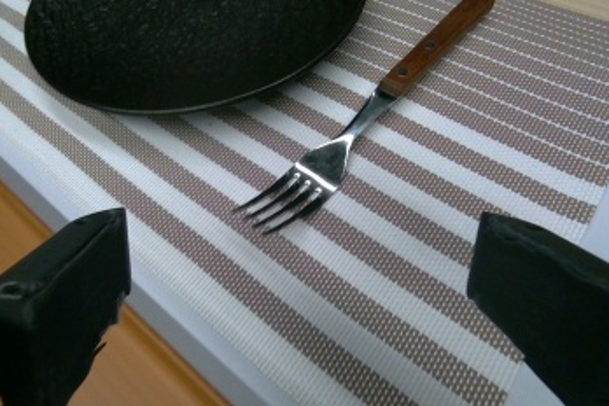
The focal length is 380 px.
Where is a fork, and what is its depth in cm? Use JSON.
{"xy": [294, 196], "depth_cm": 18.1}
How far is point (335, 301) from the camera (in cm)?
15.6
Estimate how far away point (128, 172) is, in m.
0.198
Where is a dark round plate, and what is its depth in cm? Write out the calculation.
Pixel: (140, 49)
Edges: (28, 49), (331, 49)
Size in the image = 331 − 28 = 303 px
Actual size ≈ 17.3 cm
Distance from the camera = focal length × actual size / size in the image = 380 × 17.3 / 303 = 21.7 cm
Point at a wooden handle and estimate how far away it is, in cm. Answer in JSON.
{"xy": [457, 23], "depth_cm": 21.4}
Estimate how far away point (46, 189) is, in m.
0.199
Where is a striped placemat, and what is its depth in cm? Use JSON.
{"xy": [331, 298], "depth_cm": 15.7}
